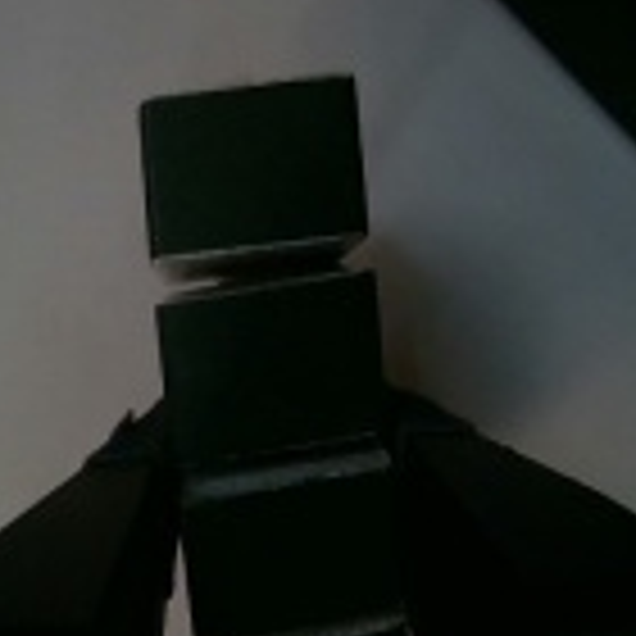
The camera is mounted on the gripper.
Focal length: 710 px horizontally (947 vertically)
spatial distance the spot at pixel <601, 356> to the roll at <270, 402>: 10.3 cm
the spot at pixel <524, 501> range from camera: 9.6 cm
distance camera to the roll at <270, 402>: 10.6 cm
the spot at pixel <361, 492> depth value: 10.8 cm
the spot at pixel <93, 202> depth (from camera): 21.7 cm
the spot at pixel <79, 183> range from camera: 21.8 cm
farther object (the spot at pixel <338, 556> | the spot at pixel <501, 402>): the spot at pixel <501, 402>
